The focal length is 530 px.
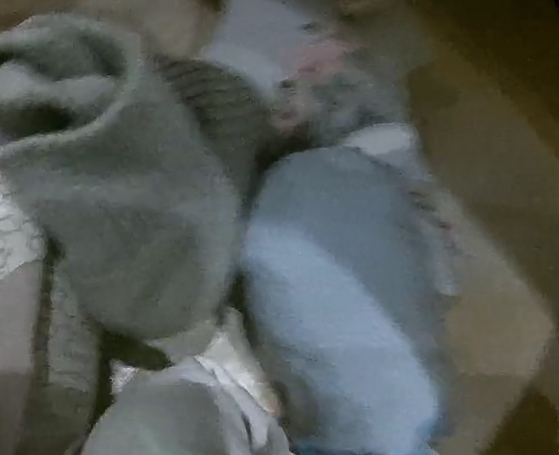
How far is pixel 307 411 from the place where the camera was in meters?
0.156

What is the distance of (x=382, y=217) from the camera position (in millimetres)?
160

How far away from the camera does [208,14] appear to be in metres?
0.222

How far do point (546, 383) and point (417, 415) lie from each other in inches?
4.05

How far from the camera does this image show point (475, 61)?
242mm

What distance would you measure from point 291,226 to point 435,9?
157 mm

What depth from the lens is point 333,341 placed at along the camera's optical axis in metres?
0.147

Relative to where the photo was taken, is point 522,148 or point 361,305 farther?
point 522,148

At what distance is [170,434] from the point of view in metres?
0.087

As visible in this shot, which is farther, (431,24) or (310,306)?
(431,24)

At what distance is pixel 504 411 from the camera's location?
0.660ft

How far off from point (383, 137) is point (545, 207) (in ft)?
0.351

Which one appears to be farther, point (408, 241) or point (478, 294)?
point (478, 294)

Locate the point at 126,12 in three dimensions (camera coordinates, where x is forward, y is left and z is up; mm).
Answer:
(214, 60, 98)

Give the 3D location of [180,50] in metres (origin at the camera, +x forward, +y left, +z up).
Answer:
(0.213, 0.037, 0.076)

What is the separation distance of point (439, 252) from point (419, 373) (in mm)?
65

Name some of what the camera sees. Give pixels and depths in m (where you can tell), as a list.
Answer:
- light blue roll [339, 313]: 0.147 m
- grey rolled sock [107, 212]

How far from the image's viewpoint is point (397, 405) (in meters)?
0.148
